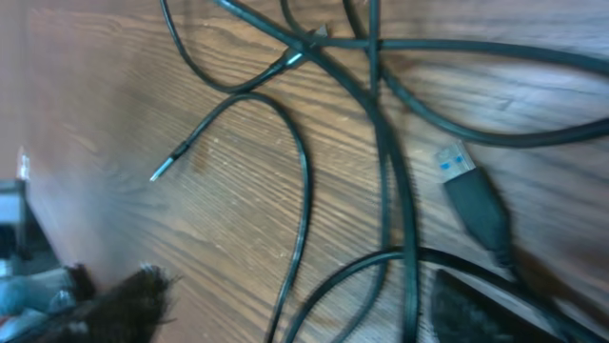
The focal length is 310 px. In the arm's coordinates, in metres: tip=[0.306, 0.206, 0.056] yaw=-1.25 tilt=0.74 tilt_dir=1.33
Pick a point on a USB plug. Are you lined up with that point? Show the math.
USB plug: at (474, 198)
Where the gripper would land if it went straight down: (388, 236)
Offset right in the picture: about 0.037 m
Offset up in the picture: about 0.022 m
Picture right, in the arm's axes = (cos(yaw), sin(yaw)) = (cos(-1.25), sin(-1.25)) = (0.315, -0.949)
Picture up, in the arm's axes = (-sin(yaw), cos(yaw)) = (0.949, 0.315)
Move = offset right * picture right + offset up * picture up = 0.037 * (0.315, -0.949) + 0.022 * (0.949, 0.315) = (0.033, -0.028) m
Goal = tip + move = (0.306, 0.206) + (0.033, -0.028) = (0.339, 0.178) m
Distance to move = sqrt(0.033^2 + (-0.028)^2) = 0.043 m
Lined up (within 0.02 m)? 0.043 >= 0.02, so no
